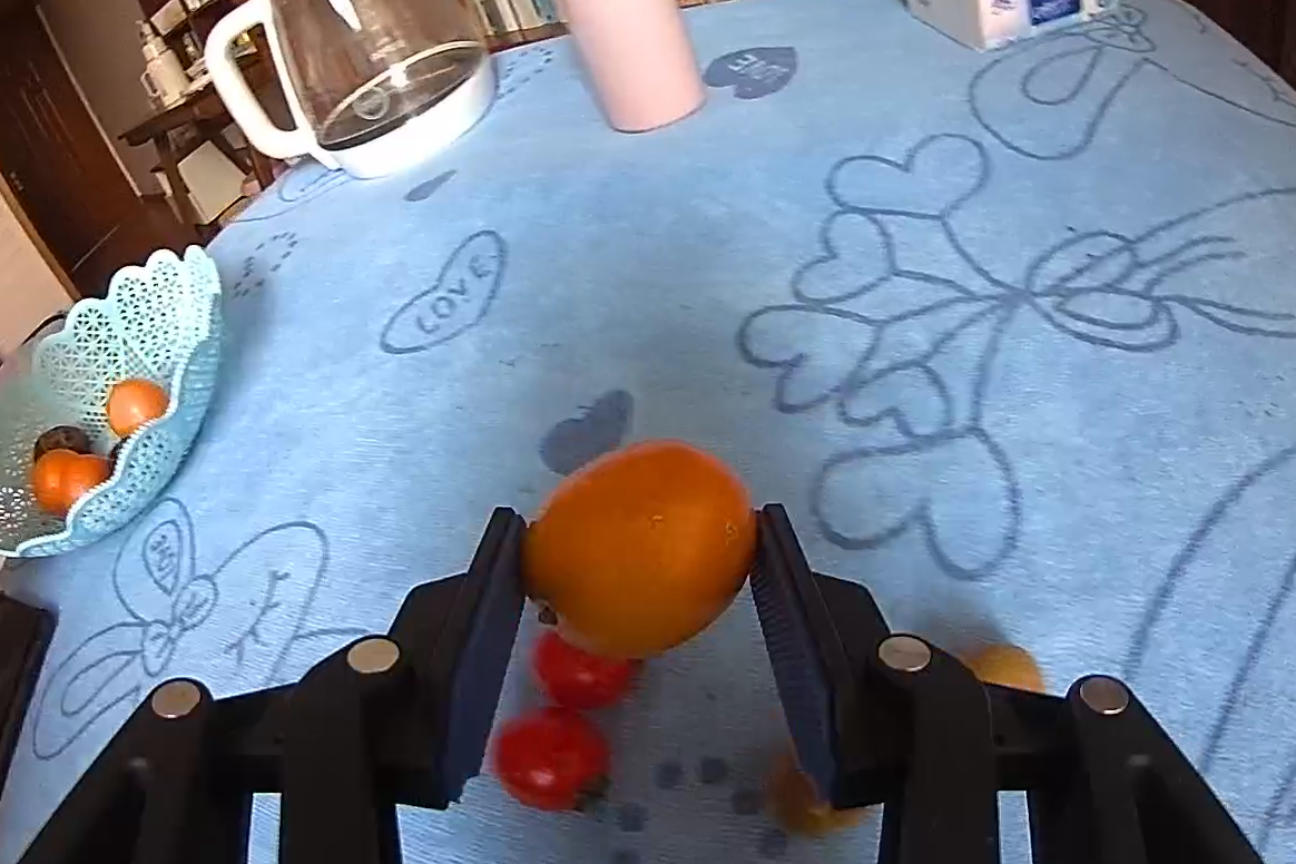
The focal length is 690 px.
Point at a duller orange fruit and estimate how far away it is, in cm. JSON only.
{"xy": [641, 547], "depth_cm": 10.2}
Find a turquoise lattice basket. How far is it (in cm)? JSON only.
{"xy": [158, 321], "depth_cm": 35.8}
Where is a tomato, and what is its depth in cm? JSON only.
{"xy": [548, 753], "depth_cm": 13.8}
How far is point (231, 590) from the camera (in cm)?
22.5
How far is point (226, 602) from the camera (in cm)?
22.1
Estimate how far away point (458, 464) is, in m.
0.241
